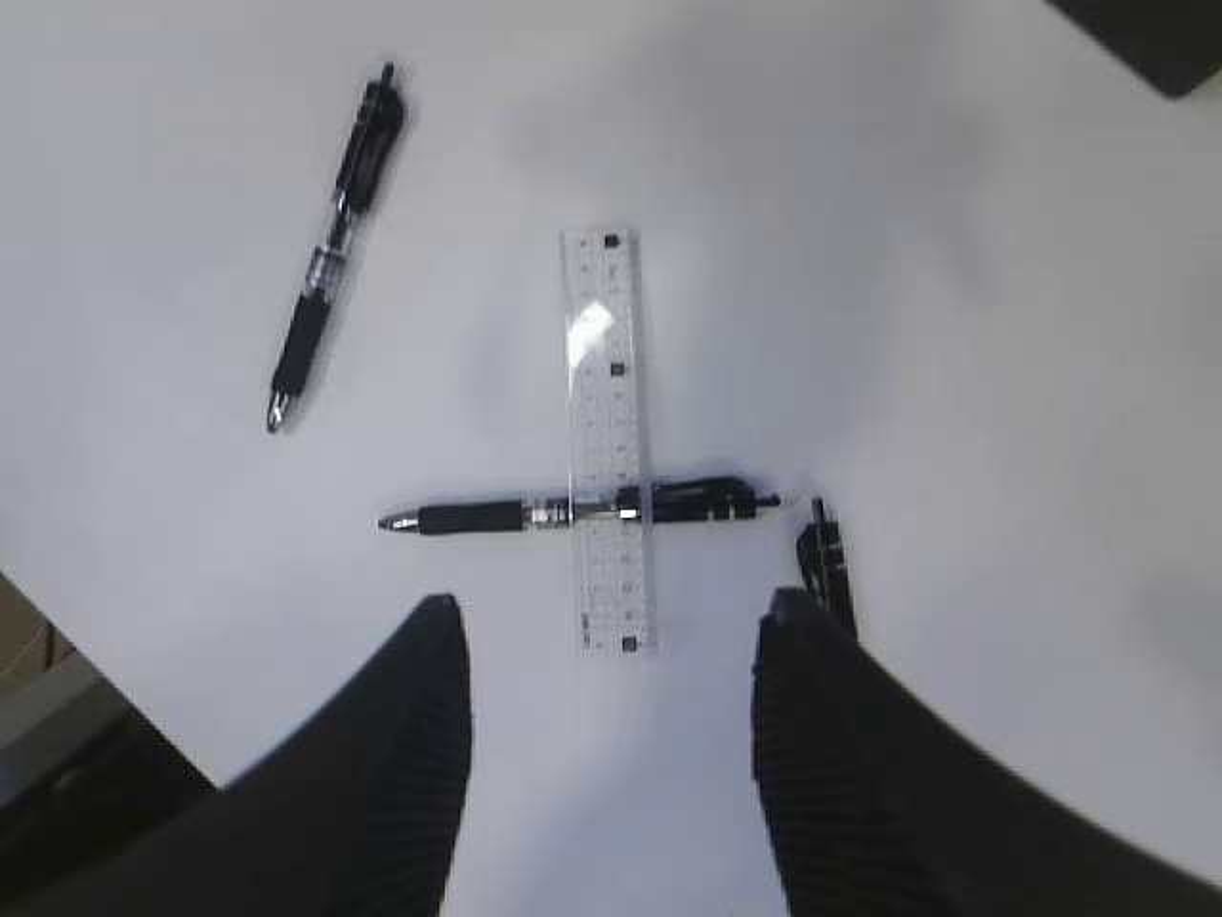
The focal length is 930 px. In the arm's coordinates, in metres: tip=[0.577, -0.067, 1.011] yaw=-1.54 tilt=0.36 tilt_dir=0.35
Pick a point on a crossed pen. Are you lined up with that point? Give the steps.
Crossed pen: at (573, 511)
Spot straight below the gripper: (666, 438)
Gap right in the image ≈ -0.034 m
Gap up in the image ≈ -0.026 m
Image right, in the arm's axes = (cos(yaw), sin(yaw)) = (cos(-1.54), sin(-1.54)) = (0.031, -1.000)
Image up, in the arm's axes = (-sin(yaw), cos(yaw)) = (1.000, 0.031)
Move = gap right · image right + gap up · image up = -0.034 · (0.031, -1.000) + (-0.026) · (1.000, 0.031) = (-0.027, 0.033) m
New position = tip + move = (0.577, -0.067) + (-0.027, 0.033) = (0.550, -0.034) m
Length of the move = √((-0.027)² + 0.033²) = 0.043 m
Lined up (within 0.02 m)? 0.043 ≥ 0.02, so no
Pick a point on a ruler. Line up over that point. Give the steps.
Ruler: at (608, 440)
Spot straight below the gripper: (666, 438)
Gap right in the image ≈ -0.021 m
Gap up in the image ≈ 0.000 m
Image right, in the arm's axes = (cos(yaw), sin(yaw)) = (cos(-1.54), sin(-1.54)) = (0.031, -1.000)
Image up, in the arm's axes = (-sin(yaw), cos(yaw)) = (1.000, 0.031)
Move = gap right · image right + gap up · image up = -0.021 · (0.031, -1.000) + 0.000 · (1.000, 0.031) = (-0.001, 0.021) m
New position = tip + move = (0.577, -0.067) + (-0.001, 0.021) = (0.576, -0.046) m
Length of the move = √((-0.001)² + 0.021²) = 0.021 m
Lined up already (within 0.02 m)? 0.021 ≥ 0.02, so no
